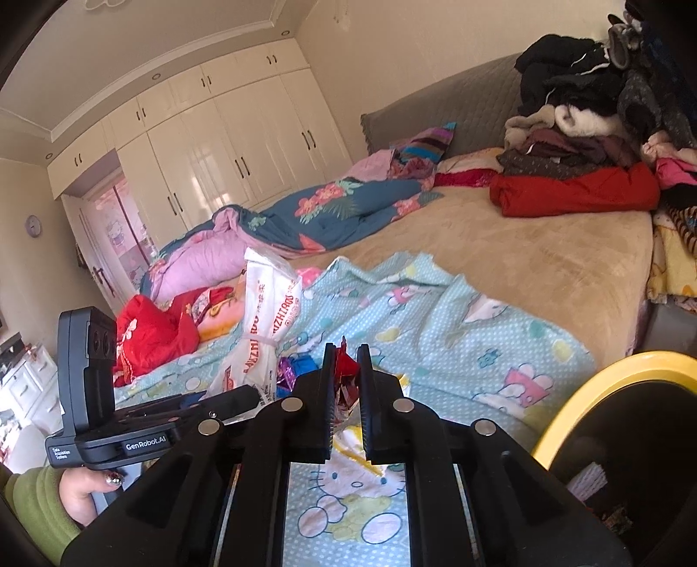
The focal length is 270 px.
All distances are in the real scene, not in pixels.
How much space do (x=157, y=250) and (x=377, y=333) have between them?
2.86 metres

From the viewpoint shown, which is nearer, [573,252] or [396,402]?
[396,402]

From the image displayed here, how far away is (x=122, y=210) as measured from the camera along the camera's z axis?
2474 mm

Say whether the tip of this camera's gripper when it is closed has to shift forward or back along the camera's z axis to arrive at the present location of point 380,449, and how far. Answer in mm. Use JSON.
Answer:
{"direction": "back", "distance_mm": 63}

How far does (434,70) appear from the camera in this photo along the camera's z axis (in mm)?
1351

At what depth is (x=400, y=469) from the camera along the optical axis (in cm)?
19.6

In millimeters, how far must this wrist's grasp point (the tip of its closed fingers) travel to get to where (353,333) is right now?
287

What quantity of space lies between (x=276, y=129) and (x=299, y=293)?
2988mm

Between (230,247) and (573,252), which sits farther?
(230,247)

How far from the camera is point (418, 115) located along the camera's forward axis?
1516mm

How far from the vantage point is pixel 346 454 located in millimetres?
218

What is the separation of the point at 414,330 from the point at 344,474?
216 mm

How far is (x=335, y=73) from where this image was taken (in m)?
2.21

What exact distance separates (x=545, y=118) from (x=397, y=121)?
1.45 metres

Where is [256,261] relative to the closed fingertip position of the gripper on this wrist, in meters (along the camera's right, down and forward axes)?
(-0.074, -0.056, 0.077)

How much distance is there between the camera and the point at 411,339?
35.2 cm

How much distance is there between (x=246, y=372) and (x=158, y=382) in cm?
50.3

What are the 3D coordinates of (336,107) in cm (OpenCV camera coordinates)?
(-11.4, -206.0, 258.8)

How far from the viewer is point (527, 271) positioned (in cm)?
38.4

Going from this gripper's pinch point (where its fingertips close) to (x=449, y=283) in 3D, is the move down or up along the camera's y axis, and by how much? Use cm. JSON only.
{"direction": "up", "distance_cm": 4.2}

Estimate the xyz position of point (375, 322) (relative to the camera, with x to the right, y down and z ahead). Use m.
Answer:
(0.045, 0.057, 0.419)

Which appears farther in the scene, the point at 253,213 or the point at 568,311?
the point at 253,213

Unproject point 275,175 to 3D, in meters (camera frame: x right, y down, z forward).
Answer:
(-0.781, -1.207, 2.685)

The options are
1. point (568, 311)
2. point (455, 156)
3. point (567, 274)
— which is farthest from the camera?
point (455, 156)

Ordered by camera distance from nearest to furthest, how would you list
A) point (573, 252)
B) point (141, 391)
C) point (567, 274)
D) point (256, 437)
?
point (256, 437) → point (567, 274) → point (573, 252) → point (141, 391)

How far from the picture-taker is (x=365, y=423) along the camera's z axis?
0.253 feet

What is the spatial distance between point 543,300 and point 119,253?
4035 millimetres
